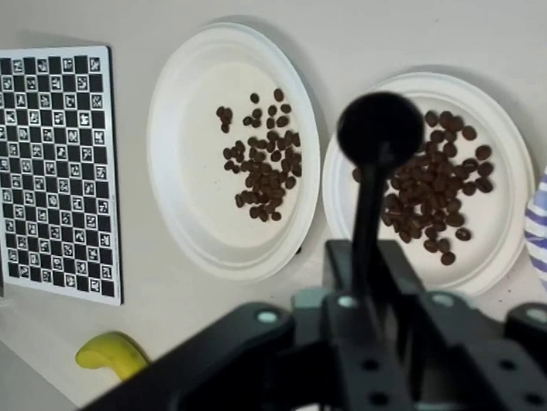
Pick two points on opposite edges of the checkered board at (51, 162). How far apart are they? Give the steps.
Actual span ≈ 29.3 cm
Endpoints: (45, 49), (58, 292)
Apparent span = √((58 - 45)² + (292 - 49)²) = 243 px
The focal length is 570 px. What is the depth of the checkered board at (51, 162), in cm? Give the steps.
Distance = focal length × actual span / apparent span = 570 × 29.3 / 243 = 68.7 cm
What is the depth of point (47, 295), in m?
0.829
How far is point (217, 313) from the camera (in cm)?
55.6
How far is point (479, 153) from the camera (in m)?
0.346
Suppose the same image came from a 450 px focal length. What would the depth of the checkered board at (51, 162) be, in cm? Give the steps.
Distance = focal length × actual span / apparent span = 450 × 29.3 / 243 = 54.3 cm
